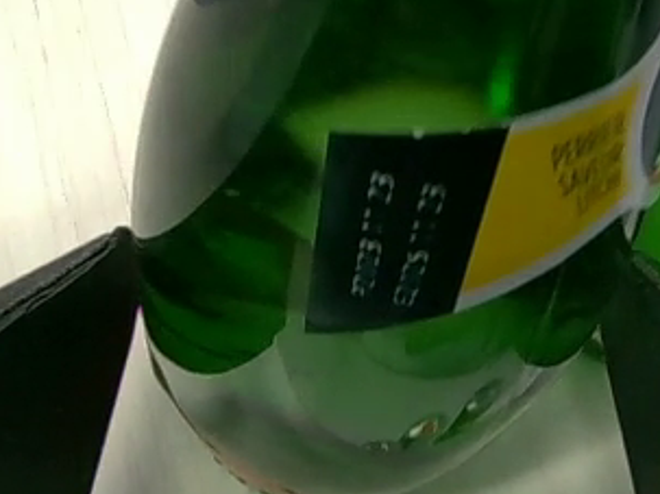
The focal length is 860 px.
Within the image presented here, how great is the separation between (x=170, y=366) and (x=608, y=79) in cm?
8.2

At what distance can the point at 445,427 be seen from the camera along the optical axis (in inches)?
4.98

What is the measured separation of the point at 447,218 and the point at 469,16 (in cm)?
2.4

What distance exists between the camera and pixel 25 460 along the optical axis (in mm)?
113

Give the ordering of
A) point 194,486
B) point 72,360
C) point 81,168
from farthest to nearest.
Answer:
1. point 81,168
2. point 194,486
3. point 72,360

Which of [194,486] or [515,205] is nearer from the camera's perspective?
[515,205]

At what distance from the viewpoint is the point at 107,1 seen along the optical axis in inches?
8.52

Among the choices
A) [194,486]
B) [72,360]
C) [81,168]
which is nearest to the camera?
[72,360]

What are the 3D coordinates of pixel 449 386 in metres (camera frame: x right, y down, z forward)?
(0.016, 0.018, 0.116)

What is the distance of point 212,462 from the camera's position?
0.172 m

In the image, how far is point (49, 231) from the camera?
188 millimetres

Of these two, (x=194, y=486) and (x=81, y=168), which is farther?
(x=81, y=168)

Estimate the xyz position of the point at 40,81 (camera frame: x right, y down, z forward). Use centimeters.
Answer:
(-6.8, -3.9, 20.4)

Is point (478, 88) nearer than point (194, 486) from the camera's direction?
Yes

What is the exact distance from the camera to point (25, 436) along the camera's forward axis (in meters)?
0.112

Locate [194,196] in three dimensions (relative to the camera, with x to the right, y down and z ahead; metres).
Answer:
(-0.016, -0.006, 0.105)

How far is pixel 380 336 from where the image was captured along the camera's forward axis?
0.344ft

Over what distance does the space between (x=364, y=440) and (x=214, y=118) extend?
0.055m

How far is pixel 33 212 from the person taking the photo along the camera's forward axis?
0.190 m

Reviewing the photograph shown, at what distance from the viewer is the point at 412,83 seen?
80 mm

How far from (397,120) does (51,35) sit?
0.153m

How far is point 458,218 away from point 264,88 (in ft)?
0.081

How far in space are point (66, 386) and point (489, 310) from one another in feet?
0.199
